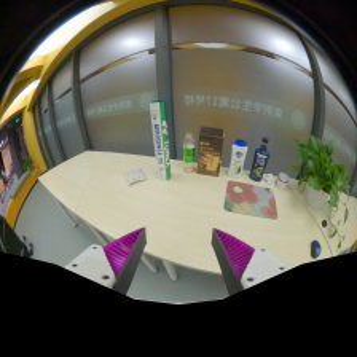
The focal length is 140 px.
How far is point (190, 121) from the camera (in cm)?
81.0
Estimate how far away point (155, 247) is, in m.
0.417
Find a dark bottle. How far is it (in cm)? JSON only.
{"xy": [260, 160], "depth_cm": 59.9}
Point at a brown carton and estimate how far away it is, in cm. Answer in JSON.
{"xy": [211, 152], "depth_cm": 64.9}
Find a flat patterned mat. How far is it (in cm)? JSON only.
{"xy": [251, 196], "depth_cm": 58.0}
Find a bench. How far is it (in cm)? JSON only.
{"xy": [144, 200], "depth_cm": 60.3}
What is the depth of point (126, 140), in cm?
104.7
